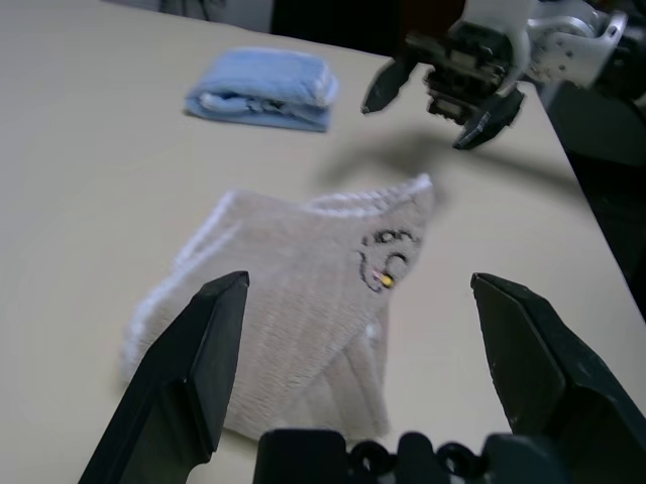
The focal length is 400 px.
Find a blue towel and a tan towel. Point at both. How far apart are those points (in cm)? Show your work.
Blue towel: at (260, 86), depth ≈ 41.5 cm
Tan towel: at (326, 259), depth ≈ 22.4 cm
Gap across the image ≈ 18.8 cm
Depth gap = 41.5 − 22.4 = 19.1 cm
Distance = √(gap across the image² + depth gap²) = √(18.8² + 19.1²) = 26.8 cm
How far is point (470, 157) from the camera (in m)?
0.445
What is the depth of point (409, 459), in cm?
6.0
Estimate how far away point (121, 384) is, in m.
0.204
